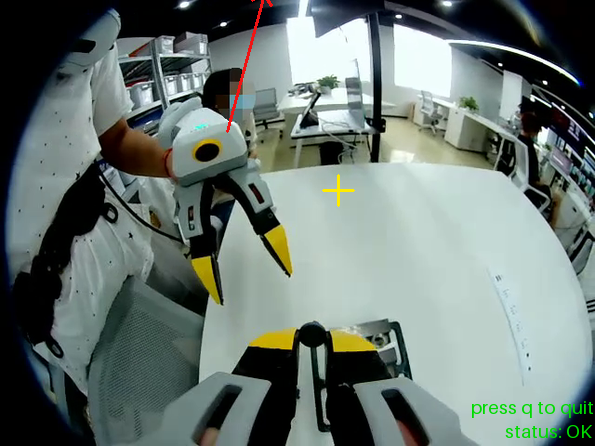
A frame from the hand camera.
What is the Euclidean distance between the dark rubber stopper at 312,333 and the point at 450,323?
My estimate is 0.285 m.

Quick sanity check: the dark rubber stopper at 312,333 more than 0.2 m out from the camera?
No.

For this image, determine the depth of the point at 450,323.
Looks like 0.244 m.

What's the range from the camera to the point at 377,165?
0.597 m, roughly.

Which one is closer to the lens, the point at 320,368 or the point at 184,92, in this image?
The point at 320,368, it seems.

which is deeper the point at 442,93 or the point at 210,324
The point at 442,93 is deeper.

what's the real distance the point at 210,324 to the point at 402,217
Best guess: 0.457 m.

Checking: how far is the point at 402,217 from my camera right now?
Estimated at 0.423 m.

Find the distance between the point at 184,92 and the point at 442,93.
Around 4.921 m, point to point.

